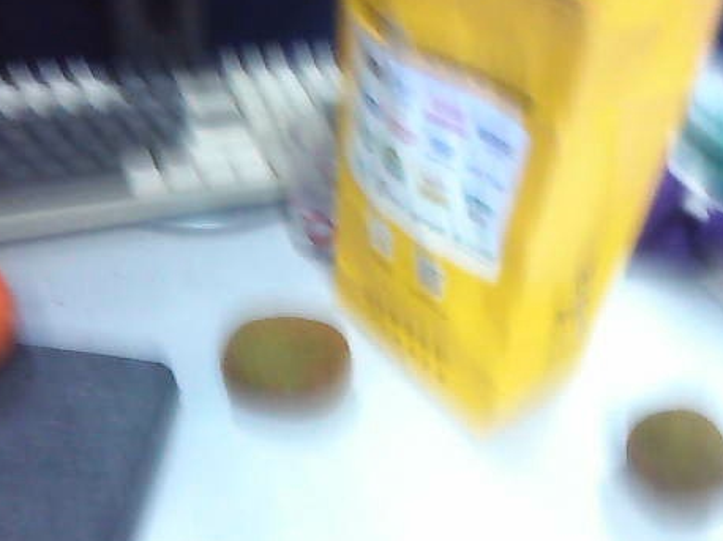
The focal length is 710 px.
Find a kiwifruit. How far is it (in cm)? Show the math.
Location: (684, 453)
Endpoints: (647, 417), (711, 493)
Span in pixels = √((711 - 647)² + (493 - 417)²) = 99 px
Actual span ≈ 5.2 cm
Depth = focal length × actual span / span in pixels = 710 × 5.2 / 99 = 37.3 cm
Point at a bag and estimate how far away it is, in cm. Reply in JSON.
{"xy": [501, 160], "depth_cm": 31.9}
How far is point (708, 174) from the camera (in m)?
0.58
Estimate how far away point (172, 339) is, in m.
0.44
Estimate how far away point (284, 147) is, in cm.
55.7
